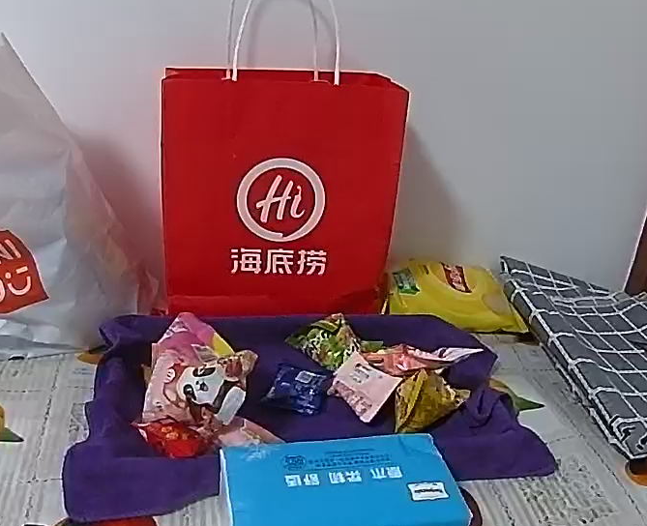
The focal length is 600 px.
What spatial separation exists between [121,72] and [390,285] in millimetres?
378

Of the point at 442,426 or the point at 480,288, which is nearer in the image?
the point at 442,426

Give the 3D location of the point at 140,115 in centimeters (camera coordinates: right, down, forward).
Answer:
(-19.4, -16.5, 61.3)

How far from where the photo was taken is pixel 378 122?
21.56 inches

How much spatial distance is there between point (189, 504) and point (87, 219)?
0.280m

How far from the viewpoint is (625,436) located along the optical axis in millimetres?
487

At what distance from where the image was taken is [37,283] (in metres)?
0.510

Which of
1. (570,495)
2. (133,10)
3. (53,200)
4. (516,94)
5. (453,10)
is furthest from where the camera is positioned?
(516,94)

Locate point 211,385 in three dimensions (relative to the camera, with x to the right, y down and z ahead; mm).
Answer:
(-80, 86, 412)

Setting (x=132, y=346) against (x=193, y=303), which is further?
(x=193, y=303)

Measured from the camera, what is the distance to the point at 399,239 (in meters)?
0.747

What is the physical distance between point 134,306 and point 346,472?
0.325 metres

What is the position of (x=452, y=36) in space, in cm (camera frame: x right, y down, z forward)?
(14.8, -26.7, 64.6)

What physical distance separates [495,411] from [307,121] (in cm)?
31.0

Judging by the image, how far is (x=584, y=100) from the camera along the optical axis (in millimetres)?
709

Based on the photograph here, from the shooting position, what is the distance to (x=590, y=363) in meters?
0.569

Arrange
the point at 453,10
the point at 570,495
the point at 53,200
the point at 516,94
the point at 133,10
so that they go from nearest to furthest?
1. the point at 570,495
2. the point at 53,200
3. the point at 133,10
4. the point at 453,10
5. the point at 516,94

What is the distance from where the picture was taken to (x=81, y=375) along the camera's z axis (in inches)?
20.96

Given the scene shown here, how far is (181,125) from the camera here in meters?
0.523

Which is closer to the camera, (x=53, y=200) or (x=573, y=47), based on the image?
(x=53, y=200)

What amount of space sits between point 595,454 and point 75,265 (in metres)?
0.513

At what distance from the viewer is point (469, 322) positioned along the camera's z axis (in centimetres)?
67.1

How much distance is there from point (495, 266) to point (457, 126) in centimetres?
20.7
